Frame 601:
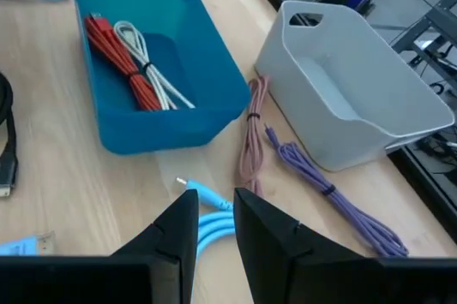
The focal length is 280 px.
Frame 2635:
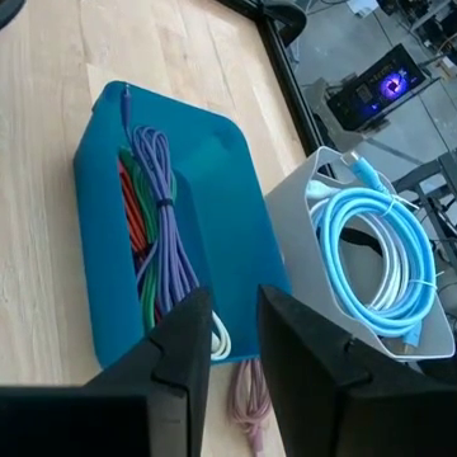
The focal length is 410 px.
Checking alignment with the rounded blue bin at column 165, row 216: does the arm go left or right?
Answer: left
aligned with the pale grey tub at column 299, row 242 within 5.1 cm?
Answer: no
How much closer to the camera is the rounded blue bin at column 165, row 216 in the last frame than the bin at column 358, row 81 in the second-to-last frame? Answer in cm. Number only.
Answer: 8.6
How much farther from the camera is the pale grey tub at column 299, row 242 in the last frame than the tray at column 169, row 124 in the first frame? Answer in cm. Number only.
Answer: 14.4
